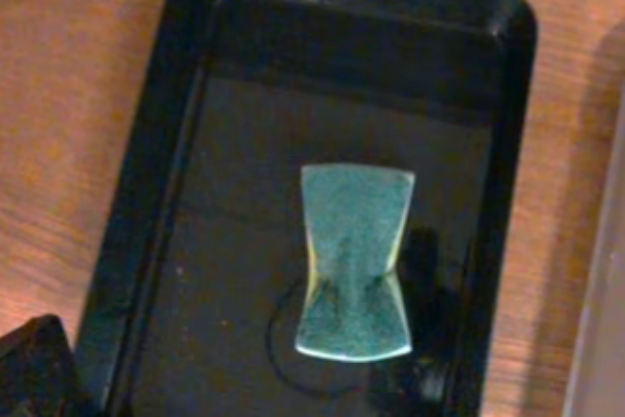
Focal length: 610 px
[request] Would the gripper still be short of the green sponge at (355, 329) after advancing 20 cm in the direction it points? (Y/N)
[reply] N
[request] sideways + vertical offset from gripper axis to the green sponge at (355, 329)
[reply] Left 0.8 cm, then down 13.7 cm
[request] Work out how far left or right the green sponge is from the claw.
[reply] Left 0.8 cm
